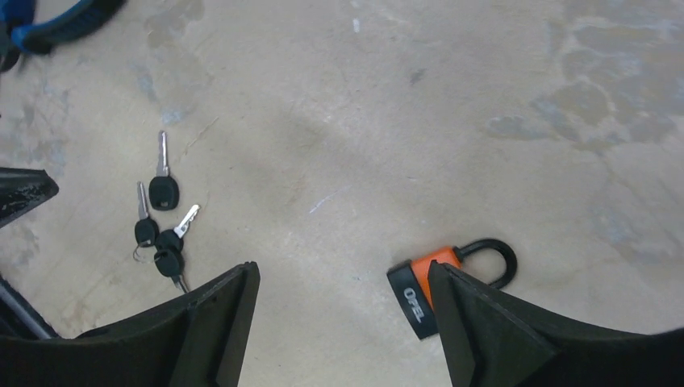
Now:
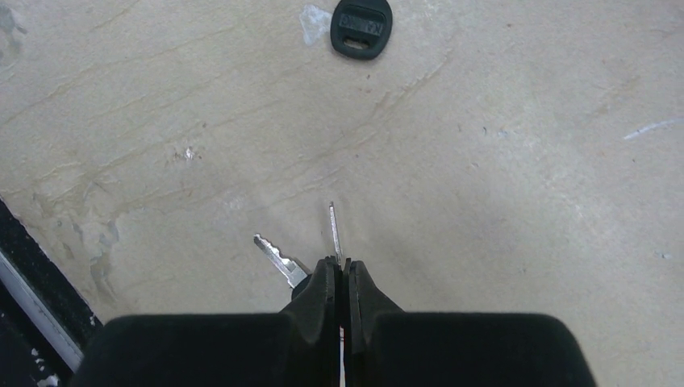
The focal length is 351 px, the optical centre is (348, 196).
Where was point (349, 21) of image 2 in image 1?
[156, 193]
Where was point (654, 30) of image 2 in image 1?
[303, 145]
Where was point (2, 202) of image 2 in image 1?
[50, 325]
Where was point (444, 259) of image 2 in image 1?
hidden
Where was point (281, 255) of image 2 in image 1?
hidden
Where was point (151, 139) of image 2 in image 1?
[98, 276]
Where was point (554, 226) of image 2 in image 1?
[291, 275]
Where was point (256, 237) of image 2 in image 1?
hidden
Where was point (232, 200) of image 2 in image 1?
[139, 299]
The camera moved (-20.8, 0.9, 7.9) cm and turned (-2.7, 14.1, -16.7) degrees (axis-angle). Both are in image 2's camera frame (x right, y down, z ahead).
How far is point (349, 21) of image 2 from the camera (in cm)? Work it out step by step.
Same point in image 1: (156, 193)
Lens distortion: small
With the camera's turn undone = (156, 193) rotated by (2.7, -14.1, 16.7) degrees = (37, 94)
Parallax in x = 37 - 349 = -312 px
Pixels from centre = 37 - 348 = -311 px
Depth = (focal length · move right - pixels from centre · move ahead) / parallax = (351 · (-20.8) - (-311) · 7.9) / (-312) = (-7300.8 - (-2456.9)) / (-312) = -4843.9 / (-312) = 15.5 cm
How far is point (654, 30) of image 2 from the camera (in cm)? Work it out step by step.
Same point in image 1: (303, 145)
Lens distortion: small
With the camera's turn undone = (303, 145) rotated by (2.7, -14.1, 16.7) degrees = (232, 100)
Parallax in x = 232 - 654 = -422 px
Pixels from centre = 232 - 348 = -116 px
Depth = (focal length · move right - pixels from centre · move ahead) / parallax = (351 · (-20.8) - (-116) · 7.9) / (-422) = (-7300.8 - (-916.4)) / (-422) = -6384.4 / (-422) = 15.1 cm
